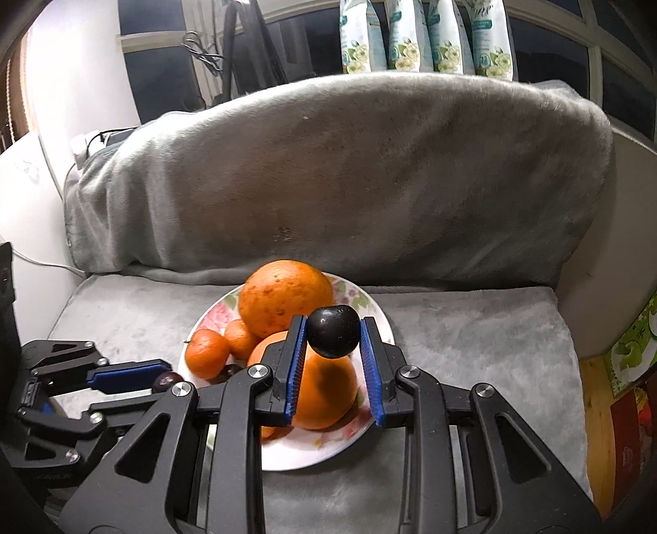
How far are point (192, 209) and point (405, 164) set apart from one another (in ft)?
0.661

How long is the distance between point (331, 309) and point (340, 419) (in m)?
0.085

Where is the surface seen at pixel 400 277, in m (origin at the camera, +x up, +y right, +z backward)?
(-0.018, 0.068, -0.237)

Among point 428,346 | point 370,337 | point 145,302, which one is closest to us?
point 370,337

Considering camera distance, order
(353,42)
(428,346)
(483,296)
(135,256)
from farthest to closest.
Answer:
(135,256)
(353,42)
(483,296)
(428,346)

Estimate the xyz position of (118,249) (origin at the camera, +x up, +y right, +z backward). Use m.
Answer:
(0.015, -0.335, -0.298)

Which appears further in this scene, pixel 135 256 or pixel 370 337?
pixel 135 256

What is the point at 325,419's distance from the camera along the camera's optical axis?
12.5 centimetres

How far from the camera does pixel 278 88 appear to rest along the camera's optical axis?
160 millimetres

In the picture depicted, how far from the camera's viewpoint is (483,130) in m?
0.134

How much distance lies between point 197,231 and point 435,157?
24.0cm

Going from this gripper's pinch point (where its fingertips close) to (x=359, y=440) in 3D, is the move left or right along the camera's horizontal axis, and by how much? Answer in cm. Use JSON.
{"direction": "right", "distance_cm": 2.0}

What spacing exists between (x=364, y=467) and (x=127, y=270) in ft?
1.522

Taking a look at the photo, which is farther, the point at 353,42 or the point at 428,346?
the point at 353,42

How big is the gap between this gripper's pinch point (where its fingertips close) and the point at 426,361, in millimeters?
101

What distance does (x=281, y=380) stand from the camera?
7.5cm

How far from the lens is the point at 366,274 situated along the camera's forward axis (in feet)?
0.800

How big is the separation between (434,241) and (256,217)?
162 mm

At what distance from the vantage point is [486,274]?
0.208 m

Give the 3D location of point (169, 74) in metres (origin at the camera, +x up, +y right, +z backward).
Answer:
(0.687, -0.597, -0.605)

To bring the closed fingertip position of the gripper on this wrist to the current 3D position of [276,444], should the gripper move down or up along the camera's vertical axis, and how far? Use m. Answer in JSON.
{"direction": "down", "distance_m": 0.087}

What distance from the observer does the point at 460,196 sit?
0.171 m

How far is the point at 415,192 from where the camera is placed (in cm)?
18.0

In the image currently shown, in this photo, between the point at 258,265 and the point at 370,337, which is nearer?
the point at 370,337

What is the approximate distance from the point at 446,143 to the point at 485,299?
0.148m

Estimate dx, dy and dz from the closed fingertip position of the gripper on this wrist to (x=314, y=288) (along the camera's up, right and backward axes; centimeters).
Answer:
(1.6, -1.2, -4.5)

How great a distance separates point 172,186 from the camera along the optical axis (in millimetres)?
206
